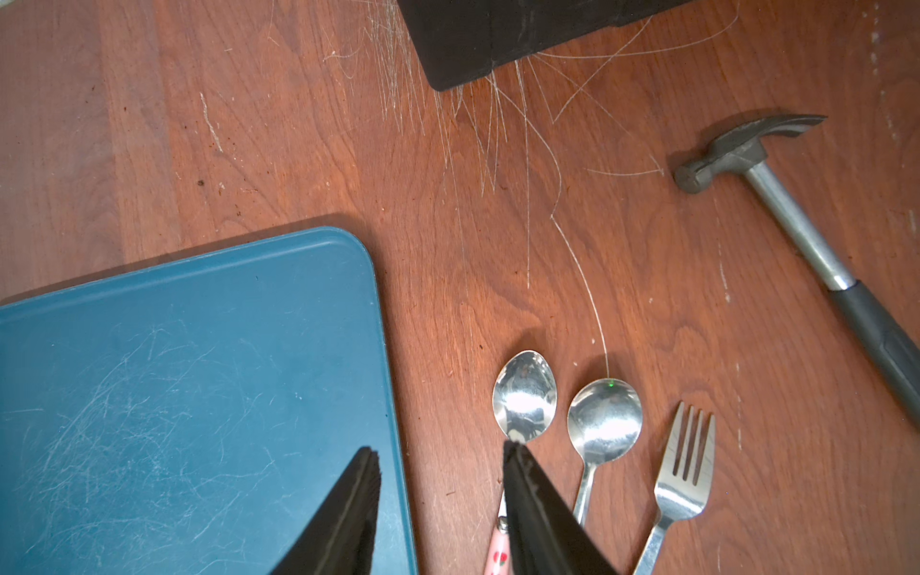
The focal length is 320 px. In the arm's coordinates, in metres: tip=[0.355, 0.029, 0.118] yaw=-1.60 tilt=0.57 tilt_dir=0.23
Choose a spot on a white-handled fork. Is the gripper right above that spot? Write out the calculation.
White-handled fork: at (685, 476)
Spot straight below the gripper: (475, 385)
Gap right in the picture ≈ 0.110 m
Gap up in the picture ≈ -0.036 m
Picture right, in the arm's axes = (cos(yaw), sin(yaw)) = (cos(-1.60), sin(-1.60)) = (-0.029, -1.000)
Picture up, in the arm's axes = (-sin(yaw), cos(yaw)) = (1.000, -0.029)
Move = gap right × picture right + gap up × picture up = 0.110 × (-0.029, -1.000) + (-0.036) × (1.000, -0.029) = (-0.039, -0.109) m
Target = tip + move = (0.355, 0.029) + (-0.039, -0.109) = (0.316, -0.080) m
Distance to move = √((-0.039)² + (-0.109)²) = 0.116 m
Lined up (within 0.02 m)? 0.116 ≥ 0.02, so no
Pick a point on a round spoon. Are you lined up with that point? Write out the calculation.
Round spoon: at (605, 410)
Spot straight below the gripper: (475, 385)
Gap right in the picture ≈ 0.070 m
Gap up in the picture ≈ -0.006 m
Picture right, in the arm's axes = (cos(yaw), sin(yaw)) = (cos(-1.60), sin(-1.60)) = (-0.029, -1.000)
Picture up, in the arm's axes = (-sin(yaw), cos(yaw)) = (1.000, -0.029)
Move = gap right × picture right + gap up × picture up = 0.070 × (-0.029, -1.000) + (-0.006) × (1.000, -0.029) = (-0.008, -0.070) m
Target = tip + move = (0.355, 0.029) + (-0.008, -0.070) = (0.347, -0.041) m
Distance to move = √((-0.008)² + (-0.070)²) = 0.070 m
Lined up (within 0.02 m)? 0.070 ≥ 0.02, so no
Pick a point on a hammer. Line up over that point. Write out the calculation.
Hammer: at (736, 154)
Spot straight below the gripper: (475, 385)
Gap right in the picture ≈ 0.139 m
Gap up in the picture ≈ 0.122 m
Picture right, in the arm's axes = (cos(yaw), sin(yaw)) = (cos(-1.60), sin(-1.60)) = (-0.029, -1.000)
Picture up, in the arm's axes = (-sin(yaw), cos(yaw)) = (1.000, -0.029)
Move = gap right × picture right + gap up × picture up = 0.139 × (-0.029, -1.000) + 0.122 × (1.000, -0.029) = (0.118, -0.143) m
Target = tip + move = (0.355, 0.029) + (0.118, -0.143) = (0.473, -0.114) m
Distance to move = √(0.118² + (-0.143)²) = 0.185 m
Lined up already (within 0.02 m)? 0.185 ≥ 0.02, so no
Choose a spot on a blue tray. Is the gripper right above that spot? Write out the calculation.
Blue tray: at (196, 392)
Spot straight below the gripper: (475, 385)
Gap right in the picture ≈ -0.201 m
Gap up in the picture ≈ -0.013 m
Picture right, in the arm's axes = (cos(yaw), sin(yaw)) = (cos(-1.60), sin(-1.60)) = (-0.029, -1.000)
Picture up, in the arm's axes = (-sin(yaw), cos(yaw)) = (1.000, -0.029)
Move = gap right × picture right + gap up × picture up = -0.201 × (-0.029, -1.000) + (-0.013) × (1.000, -0.029) = (-0.007, 0.201) m
Target = tip + move = (0.355, 0.029) + (-0.007, 0.201) = (0.348, 0.230) m
Distance to move = √((-0.007)² + 0.201²) = 0.201 m
Lined up (within 0.02 m)? 0.201 ≥ 0.02, so no
